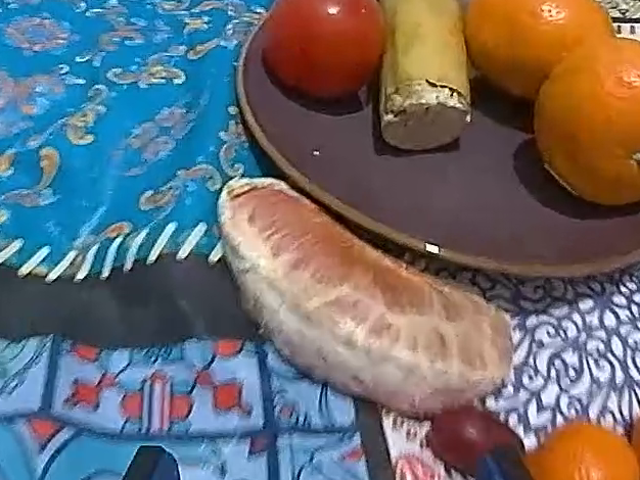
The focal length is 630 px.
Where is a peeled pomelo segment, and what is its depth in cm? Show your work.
Pixel: (361, 300)
Edge pixels: (221, 235), (492, 390)
Apparent size = √((492 − 221)² + (390 − 235)²) = 312 px
Real size ≈ 9.3 cm
Depth = focal length × real size / apparent size = 630 × 9.3 / 312 = 18.8 cm
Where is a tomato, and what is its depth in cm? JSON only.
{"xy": [325, 35], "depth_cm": 22.0}
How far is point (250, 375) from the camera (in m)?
0.18
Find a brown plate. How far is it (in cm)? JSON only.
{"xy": [463, 213], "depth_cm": 21.7}
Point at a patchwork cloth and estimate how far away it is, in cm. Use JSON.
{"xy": [3, 122], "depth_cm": 21.5}
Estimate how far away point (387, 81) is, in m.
0.22
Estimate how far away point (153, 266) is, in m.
0.20
